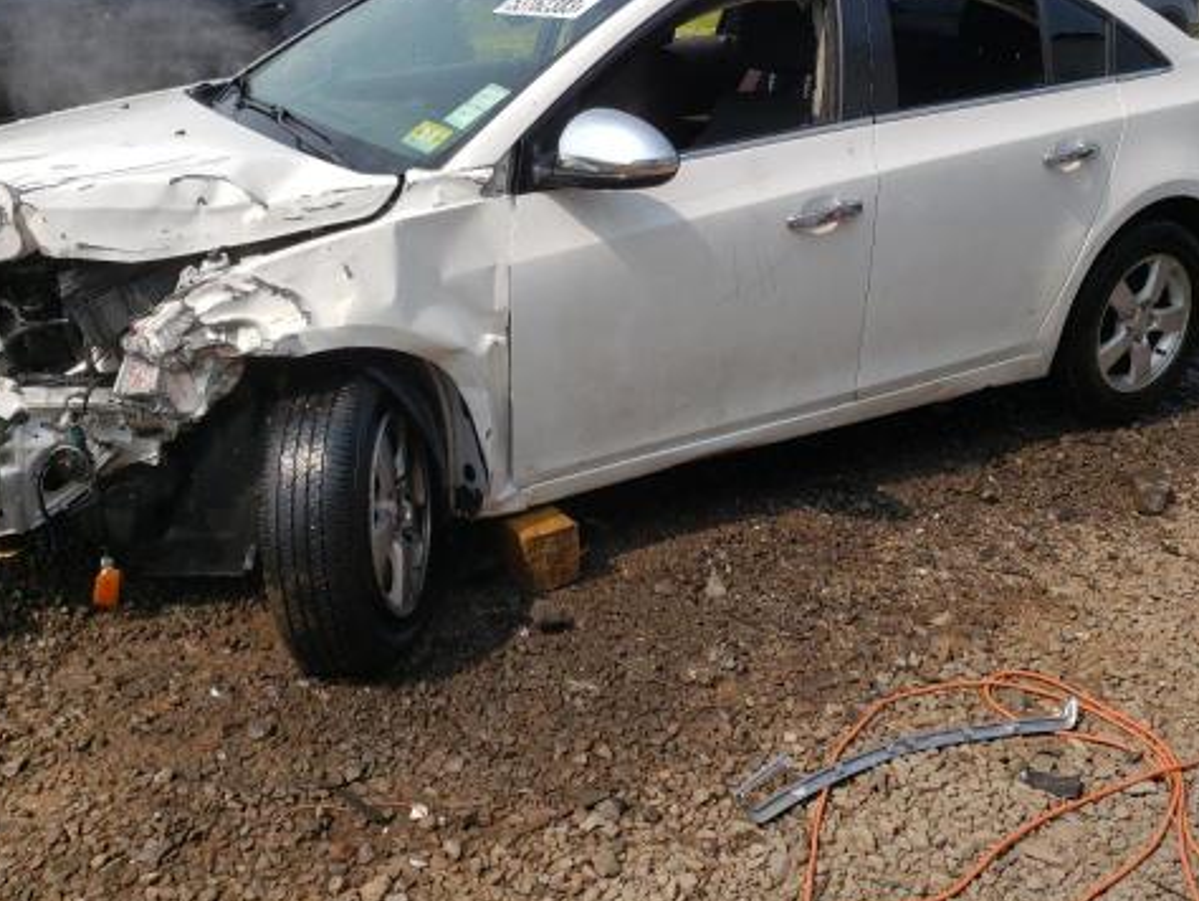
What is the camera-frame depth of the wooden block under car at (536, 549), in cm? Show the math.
Edges: (542, 507), (542, 593)
True span across the view ~ 21.8 cm
Span in pixels = 593 - 507 = 86 px
Focal length ~ 1330 px
Distance = focal length * true span / span in pixels = 1330 * 21.8 / 86 = 337.1 cm
